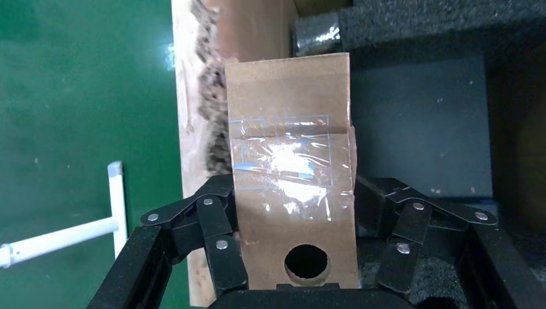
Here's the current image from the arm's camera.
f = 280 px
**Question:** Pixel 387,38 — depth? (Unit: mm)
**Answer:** Estimated at 295 mm.

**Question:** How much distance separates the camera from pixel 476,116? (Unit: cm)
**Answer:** Estimated at 35 cm.

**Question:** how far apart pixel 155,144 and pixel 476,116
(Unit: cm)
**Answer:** 47 cm or so.

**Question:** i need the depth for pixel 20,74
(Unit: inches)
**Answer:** 21 in.

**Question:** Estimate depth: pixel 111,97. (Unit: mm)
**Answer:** Looks like 486 mm.

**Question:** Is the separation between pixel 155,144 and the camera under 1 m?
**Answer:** Yes.

